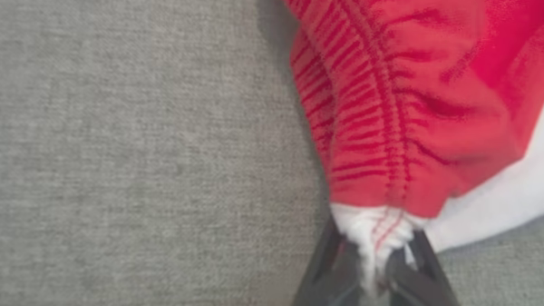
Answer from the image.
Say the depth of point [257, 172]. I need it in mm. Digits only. 123
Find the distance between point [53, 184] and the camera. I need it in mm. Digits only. 120
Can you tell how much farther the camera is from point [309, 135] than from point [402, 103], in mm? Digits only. 43
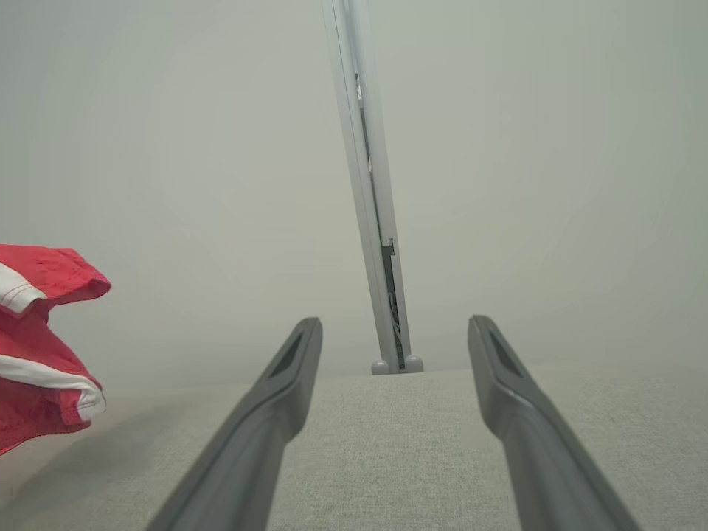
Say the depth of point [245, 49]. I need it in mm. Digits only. 642
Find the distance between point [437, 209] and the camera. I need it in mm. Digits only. 675
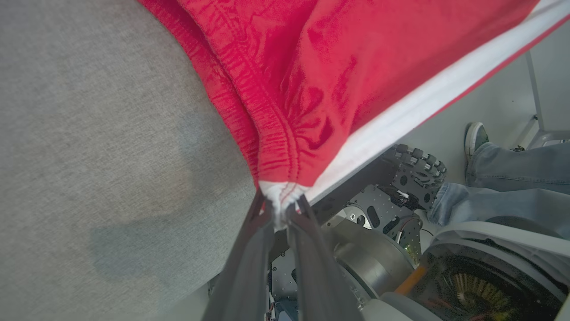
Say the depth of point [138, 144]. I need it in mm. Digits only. 138
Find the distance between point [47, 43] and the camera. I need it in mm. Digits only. 114
